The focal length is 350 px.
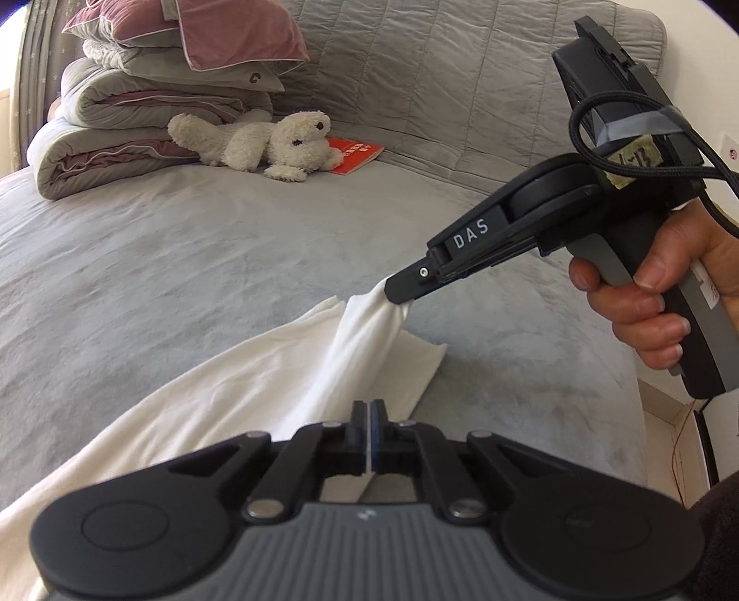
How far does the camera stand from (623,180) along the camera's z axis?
0.319ft

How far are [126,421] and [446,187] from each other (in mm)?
619

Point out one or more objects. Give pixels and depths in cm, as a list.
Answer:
- grey bed [184,258]: 30.9 cm
- white garment [221,398]: 17.8 cm
- plush toy [276,148]: 54.2 cm
- orange booklet [357,155]: 65.0 cm

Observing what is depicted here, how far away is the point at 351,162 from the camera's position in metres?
0.628

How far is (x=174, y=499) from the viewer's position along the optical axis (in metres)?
0.056

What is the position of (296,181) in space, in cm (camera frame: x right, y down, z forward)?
(-11.6, -23.5, 52.3)

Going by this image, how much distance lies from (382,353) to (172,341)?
14.9 centimetres

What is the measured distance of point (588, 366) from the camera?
0.877 feet

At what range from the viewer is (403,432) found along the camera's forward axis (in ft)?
0.348

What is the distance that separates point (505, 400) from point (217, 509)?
8.22 inches

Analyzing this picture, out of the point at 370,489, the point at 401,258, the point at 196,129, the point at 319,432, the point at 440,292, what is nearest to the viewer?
the point at 319,432

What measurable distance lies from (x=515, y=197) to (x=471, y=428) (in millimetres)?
140

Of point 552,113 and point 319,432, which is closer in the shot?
point 319,432

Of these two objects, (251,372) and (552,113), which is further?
(552,113)

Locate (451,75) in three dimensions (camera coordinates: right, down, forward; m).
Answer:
(0.181, -0.544, 0.592)

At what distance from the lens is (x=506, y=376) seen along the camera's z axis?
0.242 metres

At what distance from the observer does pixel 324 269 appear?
0.330 m

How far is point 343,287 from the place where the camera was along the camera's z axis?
12.09 inches
